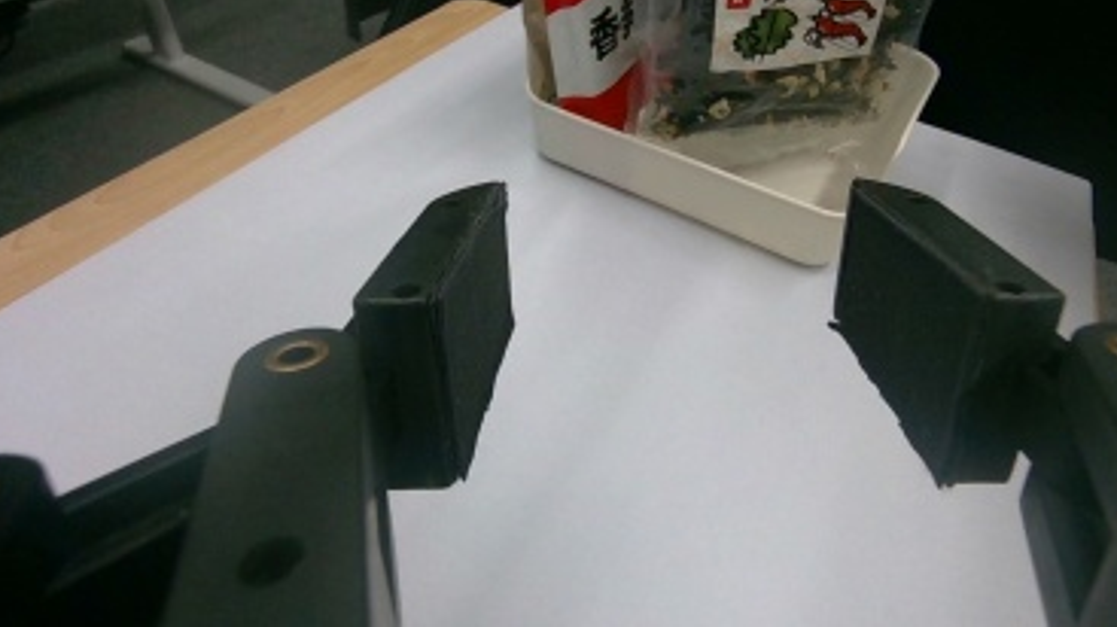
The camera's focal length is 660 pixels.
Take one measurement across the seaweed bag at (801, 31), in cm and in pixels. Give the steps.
True span ≈ 15.9 cm
Opposite edges: (646, 31), (917, 31)
Span in the image = 917 − 646 = 271 px
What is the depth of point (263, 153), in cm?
42.8
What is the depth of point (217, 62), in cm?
169.3
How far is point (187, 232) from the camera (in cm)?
36.5
